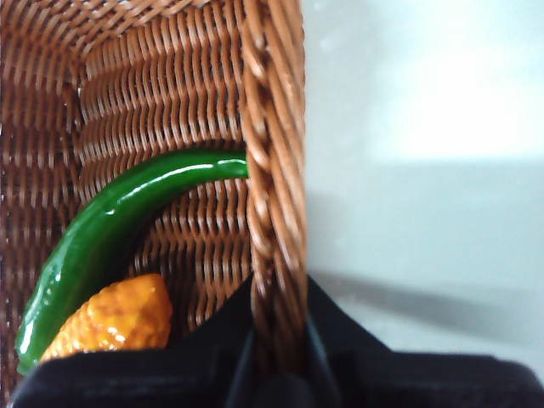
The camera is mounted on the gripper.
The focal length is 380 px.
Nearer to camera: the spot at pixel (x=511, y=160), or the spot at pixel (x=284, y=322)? spot at pixel (x=284, y=322)
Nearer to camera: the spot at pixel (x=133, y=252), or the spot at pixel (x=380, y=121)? spot at pixel (x=380, y=121)
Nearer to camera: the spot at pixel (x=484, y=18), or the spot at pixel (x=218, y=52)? spot at pixel (x=484, y=18)
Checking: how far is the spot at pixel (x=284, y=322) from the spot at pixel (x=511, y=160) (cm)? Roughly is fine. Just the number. 9
